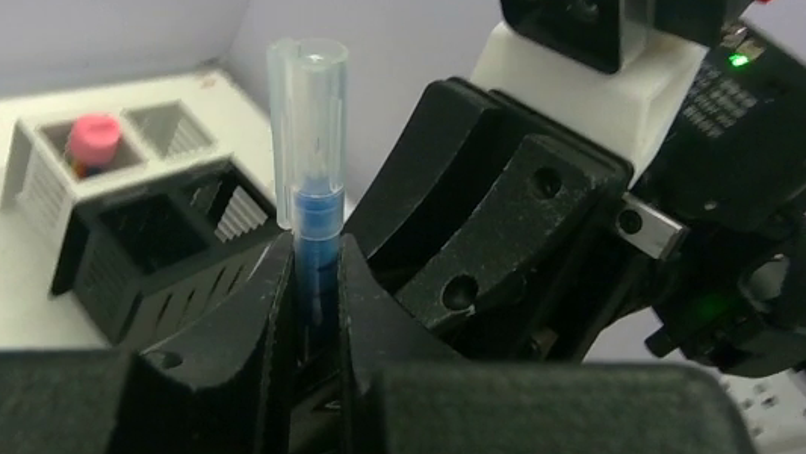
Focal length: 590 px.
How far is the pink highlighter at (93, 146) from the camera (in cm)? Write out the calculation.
Real span: about 4.6 cm
Endpoints: (67, 146), (117, 146)
Span in the image = 117 - 67 = 50 px
Depth = focal length * real span / span in the image = 590 * 4.6 / 50 = 54.3 cm
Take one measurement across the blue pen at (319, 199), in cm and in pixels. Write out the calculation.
Real span: about 1.3 cm
Endpoints: (277, 199), (344, 199)
Span in the image = 344 - 277 = 67 px
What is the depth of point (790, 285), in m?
0.226
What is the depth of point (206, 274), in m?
0.529
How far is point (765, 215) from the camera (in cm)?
19.5
